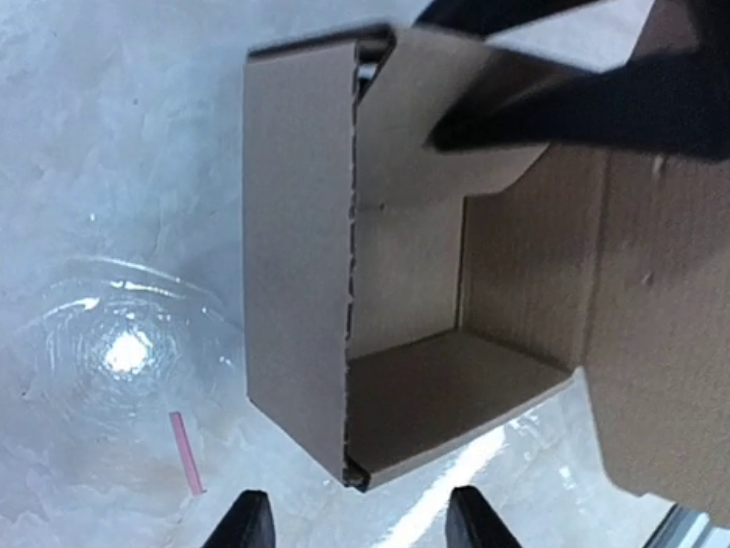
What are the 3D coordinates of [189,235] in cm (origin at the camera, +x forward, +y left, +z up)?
(22.1, 7.3, 1.5)

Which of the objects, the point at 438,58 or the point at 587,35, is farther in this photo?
the point at 587,35

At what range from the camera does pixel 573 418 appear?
0.799ft

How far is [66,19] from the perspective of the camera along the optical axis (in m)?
0.22

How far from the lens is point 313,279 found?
122 millimetres

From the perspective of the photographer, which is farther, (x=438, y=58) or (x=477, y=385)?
(x=477, y=385)

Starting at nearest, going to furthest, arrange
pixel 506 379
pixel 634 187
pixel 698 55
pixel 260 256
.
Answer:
pixel 698 55
pixel 260 256
pixel 634 187
pixel 506 379

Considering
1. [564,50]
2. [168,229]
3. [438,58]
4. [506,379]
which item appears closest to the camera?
[438,58]

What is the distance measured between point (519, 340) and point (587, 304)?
0.112 ft

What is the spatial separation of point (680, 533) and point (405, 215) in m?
0.23

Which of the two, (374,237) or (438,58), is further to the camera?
(374,237)

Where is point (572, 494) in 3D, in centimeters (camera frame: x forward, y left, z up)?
(23.7, -9.9, -10.6)

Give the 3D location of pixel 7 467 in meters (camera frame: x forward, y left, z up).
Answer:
(0.189, 0.150, -0.084)

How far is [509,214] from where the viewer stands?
207 mm

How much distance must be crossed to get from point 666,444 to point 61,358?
24.1 centimetres

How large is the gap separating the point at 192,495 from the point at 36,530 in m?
0.07

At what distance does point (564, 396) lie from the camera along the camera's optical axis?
24.4 centimetres

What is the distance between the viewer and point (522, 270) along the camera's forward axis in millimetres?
207

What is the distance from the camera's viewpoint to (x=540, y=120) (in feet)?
0.36

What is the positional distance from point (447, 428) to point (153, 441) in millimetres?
123

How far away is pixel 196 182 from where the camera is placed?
225 millimetres

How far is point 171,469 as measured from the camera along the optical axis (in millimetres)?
205
